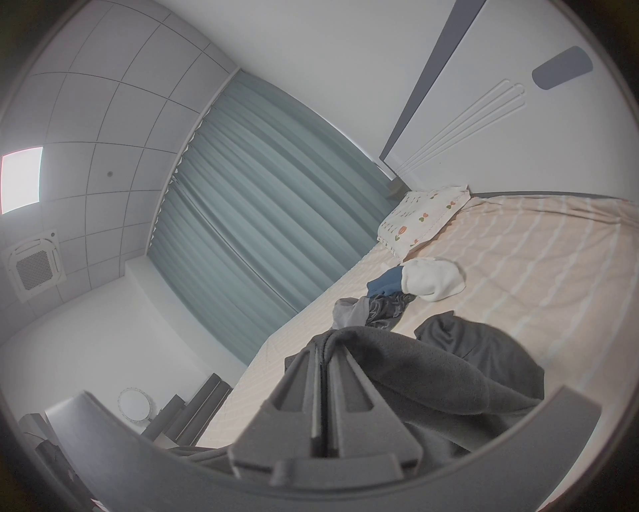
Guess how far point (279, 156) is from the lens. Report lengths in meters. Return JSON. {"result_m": 1.56}
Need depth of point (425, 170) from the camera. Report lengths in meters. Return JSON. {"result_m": 0.74}
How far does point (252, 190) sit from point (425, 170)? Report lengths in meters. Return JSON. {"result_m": 1.60}
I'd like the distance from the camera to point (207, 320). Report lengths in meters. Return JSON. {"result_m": 2.39}
